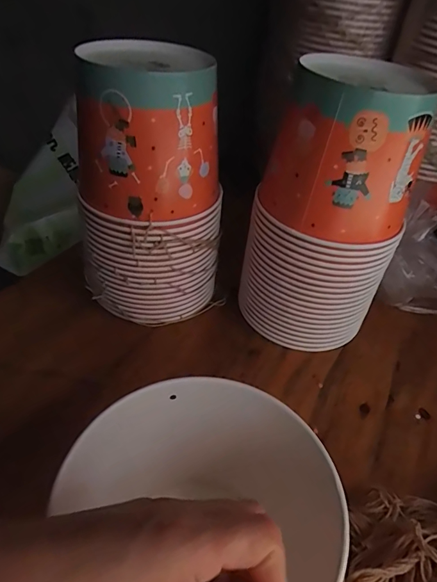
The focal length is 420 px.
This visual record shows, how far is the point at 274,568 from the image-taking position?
0.18 meters

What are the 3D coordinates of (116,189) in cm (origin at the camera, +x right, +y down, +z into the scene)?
(-9.7, -9.7, 40.7)

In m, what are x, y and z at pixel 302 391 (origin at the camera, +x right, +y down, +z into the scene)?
(0.093, 0.111, 0.457)

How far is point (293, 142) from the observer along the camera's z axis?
38.2 cm

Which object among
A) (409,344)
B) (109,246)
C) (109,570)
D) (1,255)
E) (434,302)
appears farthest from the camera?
(1,255)

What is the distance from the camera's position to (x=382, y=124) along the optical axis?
0.34m

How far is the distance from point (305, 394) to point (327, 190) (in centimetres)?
21.8

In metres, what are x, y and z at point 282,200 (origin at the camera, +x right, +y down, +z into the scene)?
(0.062, -0.087, 0.407)

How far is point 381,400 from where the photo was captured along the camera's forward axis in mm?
454

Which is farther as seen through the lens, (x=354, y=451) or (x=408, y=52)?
(x=408, y=52)

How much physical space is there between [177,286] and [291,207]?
0.541 feet

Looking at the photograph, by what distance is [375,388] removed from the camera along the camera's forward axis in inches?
18.33

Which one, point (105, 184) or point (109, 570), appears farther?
point (105, 184)

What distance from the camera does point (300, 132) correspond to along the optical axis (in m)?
0.37

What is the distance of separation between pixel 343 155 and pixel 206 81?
14.0cm

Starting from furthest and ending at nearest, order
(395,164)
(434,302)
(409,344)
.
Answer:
(434,302) > (409,344) > (395,164)

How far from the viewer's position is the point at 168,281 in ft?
1.57

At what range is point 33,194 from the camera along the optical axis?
2.884ft

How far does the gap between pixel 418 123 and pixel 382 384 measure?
276mm

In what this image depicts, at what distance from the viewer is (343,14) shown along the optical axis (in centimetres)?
50.9

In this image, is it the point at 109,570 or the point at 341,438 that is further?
the point at 341,438

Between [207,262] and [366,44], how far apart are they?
0.34m
